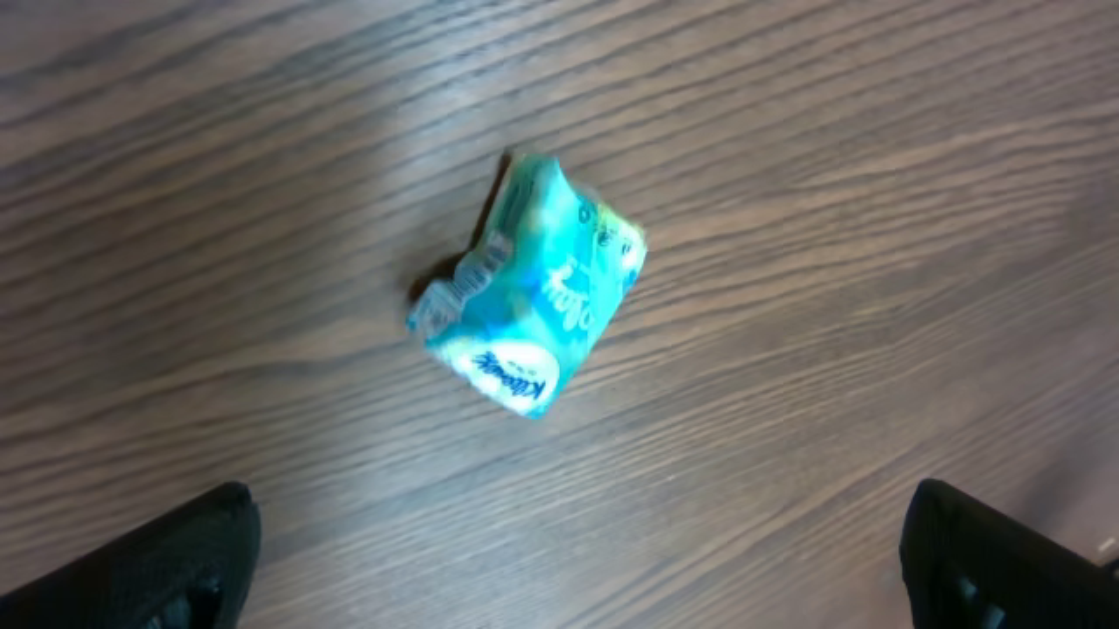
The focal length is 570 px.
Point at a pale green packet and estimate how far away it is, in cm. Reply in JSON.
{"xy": [511, 320], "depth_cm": 16.2}
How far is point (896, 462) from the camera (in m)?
0.307
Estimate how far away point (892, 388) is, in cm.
28.5
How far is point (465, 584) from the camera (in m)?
0.240
